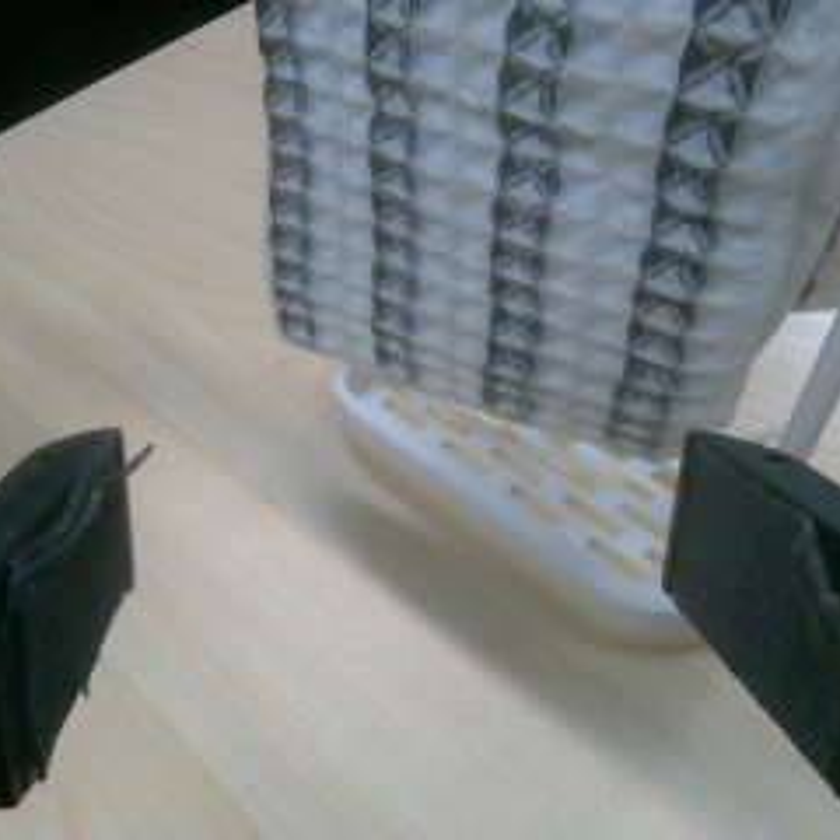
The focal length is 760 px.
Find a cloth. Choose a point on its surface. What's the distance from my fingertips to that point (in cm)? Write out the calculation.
Where the fingertips would meet: pixel (387, 463), depth ≈ 11.2 cm
Cloth: pixel (565, 194), depth ≈ 16.2 cm
Ahead = object depth - fingertip depth = 16.2 - 11.2 = 5.0 cm
Right of the fingertips ≈ 4.2 cm
Down from the fingertips ≈ -5.4 cm
Straight-line distance = √(ahead² + right² + down²) = √(5.0² + 4.2² + (-5.4)²) = 8.5 cm
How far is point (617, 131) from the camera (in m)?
0.14
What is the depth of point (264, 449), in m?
0.31
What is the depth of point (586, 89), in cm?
14.4
